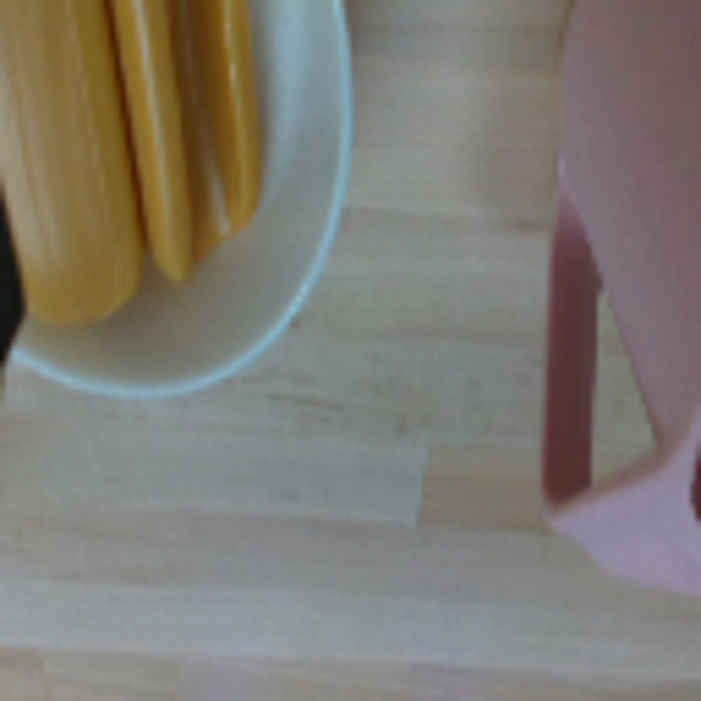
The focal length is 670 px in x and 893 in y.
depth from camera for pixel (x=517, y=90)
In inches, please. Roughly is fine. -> 8 in.
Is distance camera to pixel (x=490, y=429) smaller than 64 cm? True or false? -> True.
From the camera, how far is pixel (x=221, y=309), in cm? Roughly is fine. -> 19 cm.
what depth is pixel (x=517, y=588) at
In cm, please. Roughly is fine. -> 30 cm.
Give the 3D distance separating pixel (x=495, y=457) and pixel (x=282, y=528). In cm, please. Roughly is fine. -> 9 cm.
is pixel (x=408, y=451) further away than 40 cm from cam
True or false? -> False.
